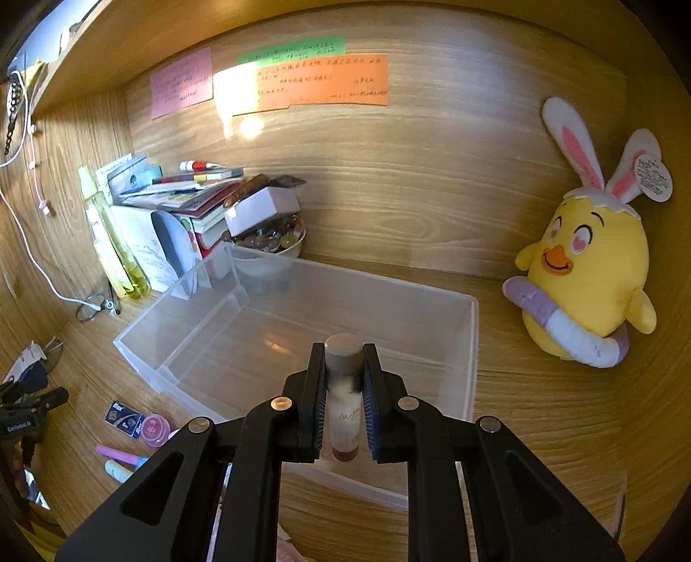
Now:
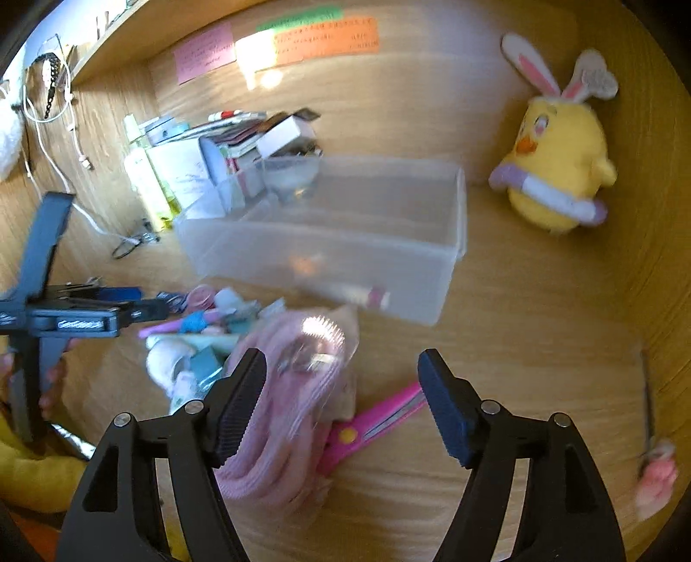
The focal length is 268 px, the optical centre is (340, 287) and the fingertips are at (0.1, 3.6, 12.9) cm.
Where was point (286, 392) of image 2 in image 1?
out of view
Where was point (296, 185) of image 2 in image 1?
[270, 274]
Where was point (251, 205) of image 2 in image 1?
[216, 298]
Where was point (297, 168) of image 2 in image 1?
[270, 259]
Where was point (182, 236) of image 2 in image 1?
[127, 350]
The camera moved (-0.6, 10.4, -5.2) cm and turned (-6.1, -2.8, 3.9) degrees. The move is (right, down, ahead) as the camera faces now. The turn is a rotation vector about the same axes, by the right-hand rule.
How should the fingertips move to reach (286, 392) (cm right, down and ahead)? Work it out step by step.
Same point in image 1: out of view, so can't triangulate
Depth by eye ≈ 12.6 cm
Right of the camera ≈ -2.7 cm
Down from the camera ≈ 5.3 cm
From the fingertips = (right, down, depth) − fingertips = (-2.7, 5.3, 12.6) − (0.1, 3.6, 12.9) = (-2.8, 1.7, -0.3) cm
Between the fingers? maybe
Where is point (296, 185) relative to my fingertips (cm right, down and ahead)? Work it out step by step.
Same point in image 1: (270, 274)
Lens distortion: too large to triangulate
Depth by eye ≈ 32.3 cm
Right of the camera ≈ -5.6 cm
Down from the camera ≈ -13.0 cm
From the fingertips = (right, down, depth) − fingertips = (-5.6, -13.0, 32.3) − (0.1, 3.6, 12.9) = (-5.7, -16.6, 19.4) cm
Between the fingers? no
